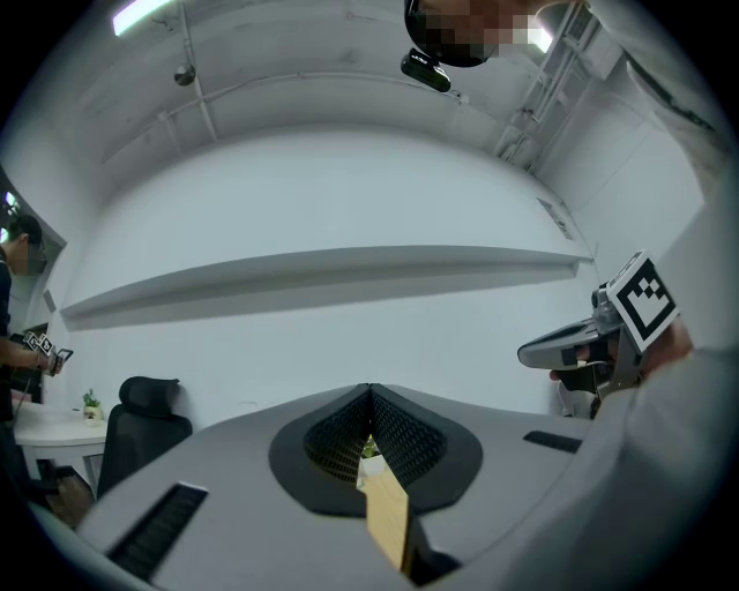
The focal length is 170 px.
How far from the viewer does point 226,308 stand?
0.616 meters

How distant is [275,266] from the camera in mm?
622

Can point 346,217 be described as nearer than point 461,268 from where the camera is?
Yes

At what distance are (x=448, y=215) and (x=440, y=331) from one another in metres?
0.577

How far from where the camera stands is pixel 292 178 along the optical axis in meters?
0.768

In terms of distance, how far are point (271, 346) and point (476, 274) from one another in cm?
103.9

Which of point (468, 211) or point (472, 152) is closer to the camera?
point (468, 211)

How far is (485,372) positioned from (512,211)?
3.694 feet

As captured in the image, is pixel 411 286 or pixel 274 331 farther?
pixel 411 286

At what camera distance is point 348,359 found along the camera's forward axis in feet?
2.018

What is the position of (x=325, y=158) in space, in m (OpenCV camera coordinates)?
(-0.272, -0.847, 0.890)

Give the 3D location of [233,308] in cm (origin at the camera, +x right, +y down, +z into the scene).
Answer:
(-56.7, 5.3, 62.2)

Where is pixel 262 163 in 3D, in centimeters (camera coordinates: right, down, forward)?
(-65.9, -82.4, 82.2)

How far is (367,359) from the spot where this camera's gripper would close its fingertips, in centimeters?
54.5

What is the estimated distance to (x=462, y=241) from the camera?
722 millimetres

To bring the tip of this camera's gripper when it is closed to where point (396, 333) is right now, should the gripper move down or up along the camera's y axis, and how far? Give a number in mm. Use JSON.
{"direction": "down", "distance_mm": 93}

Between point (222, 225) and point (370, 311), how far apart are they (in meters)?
0.746

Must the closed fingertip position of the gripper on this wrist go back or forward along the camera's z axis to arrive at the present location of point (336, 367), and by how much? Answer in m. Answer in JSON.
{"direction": "forward", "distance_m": 0.488}

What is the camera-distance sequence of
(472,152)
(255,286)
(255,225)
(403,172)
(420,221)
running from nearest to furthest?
(255,225) → (255,286) → (420,221) → (403,172) → (472,152)

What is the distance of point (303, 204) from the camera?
2.246 ft

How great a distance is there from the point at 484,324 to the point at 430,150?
57.29 inches

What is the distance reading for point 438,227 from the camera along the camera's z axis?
73.2 centimetres

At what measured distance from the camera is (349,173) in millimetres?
833

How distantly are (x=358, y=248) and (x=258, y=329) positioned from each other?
19.67 inches

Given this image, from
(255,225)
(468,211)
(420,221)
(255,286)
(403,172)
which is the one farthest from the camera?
(403,172)

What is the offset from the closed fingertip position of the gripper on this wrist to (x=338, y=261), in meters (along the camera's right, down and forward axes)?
(-0.130, -0.193, 0.572)

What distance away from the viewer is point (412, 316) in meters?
0.715
